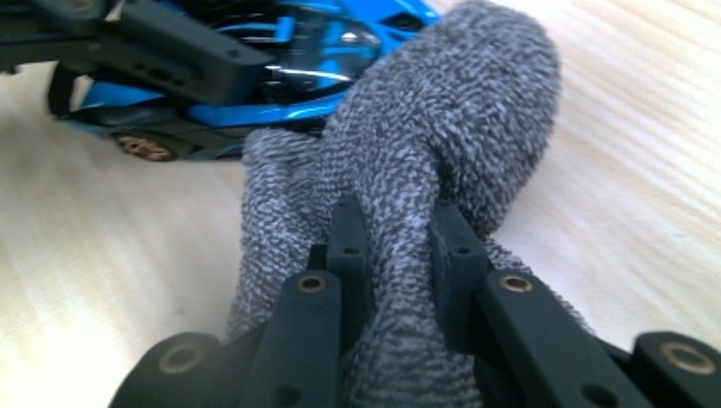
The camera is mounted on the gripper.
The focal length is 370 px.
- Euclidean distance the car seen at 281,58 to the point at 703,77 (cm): 15
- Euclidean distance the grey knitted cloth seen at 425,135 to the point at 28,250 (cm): 16
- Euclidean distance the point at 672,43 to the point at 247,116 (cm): 16
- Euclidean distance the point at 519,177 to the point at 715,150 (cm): 9
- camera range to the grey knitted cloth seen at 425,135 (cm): 8
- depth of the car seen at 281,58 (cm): 12
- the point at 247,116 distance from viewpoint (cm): 13
